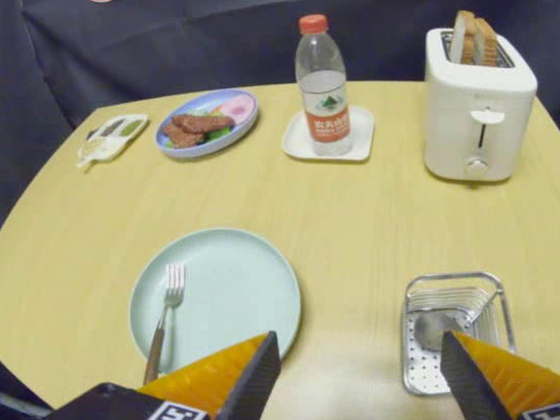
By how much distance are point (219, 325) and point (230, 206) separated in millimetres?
189

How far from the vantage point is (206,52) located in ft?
2.45

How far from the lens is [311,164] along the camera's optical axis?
0.47m

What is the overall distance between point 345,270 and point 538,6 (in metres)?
0.74

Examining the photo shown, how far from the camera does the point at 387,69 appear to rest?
661 mm

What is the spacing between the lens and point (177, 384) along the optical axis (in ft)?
0.32

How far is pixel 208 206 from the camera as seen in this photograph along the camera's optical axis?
465mm

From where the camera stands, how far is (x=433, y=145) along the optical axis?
361 mm

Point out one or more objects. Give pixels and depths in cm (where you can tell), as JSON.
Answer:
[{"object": "metal fork", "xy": [171, 300], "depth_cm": 36.1}, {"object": "wire cutlery holder", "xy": [457, 327]}, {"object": "water bottle", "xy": [324, 87]}, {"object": "small white dish", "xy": [112, 137], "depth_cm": 66.0}, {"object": "white toaster", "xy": [478, 108], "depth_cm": 27.7}, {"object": "pale green plate", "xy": [233, 282], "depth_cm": 36.2}]

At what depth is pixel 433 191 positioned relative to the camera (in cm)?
38.4

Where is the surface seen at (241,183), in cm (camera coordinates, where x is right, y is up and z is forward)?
(-5.6, 4.4, 48.1)

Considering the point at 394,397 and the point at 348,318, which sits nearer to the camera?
the point at 394,397

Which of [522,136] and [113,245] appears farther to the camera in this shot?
[113,245]

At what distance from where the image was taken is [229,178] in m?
0.50

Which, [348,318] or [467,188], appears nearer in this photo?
[348,318]

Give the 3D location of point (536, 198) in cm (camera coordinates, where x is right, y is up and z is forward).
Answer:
(32.1, 1.4, 32.7)

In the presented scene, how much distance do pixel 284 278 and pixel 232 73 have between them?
66.3 centimetres
